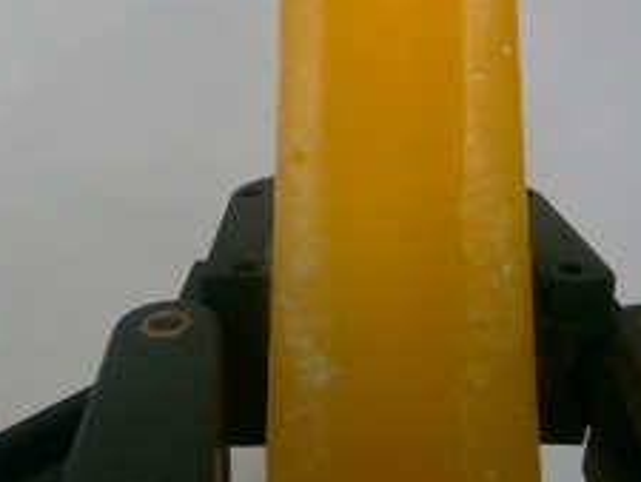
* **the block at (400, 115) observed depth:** 3.1 in
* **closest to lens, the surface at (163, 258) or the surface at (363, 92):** the surface at (363, 92)
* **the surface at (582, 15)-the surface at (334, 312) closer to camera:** the surface at (334, 312)
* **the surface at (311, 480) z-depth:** 2.8 in
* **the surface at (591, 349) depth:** 3.2 in
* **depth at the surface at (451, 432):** 2.8 in
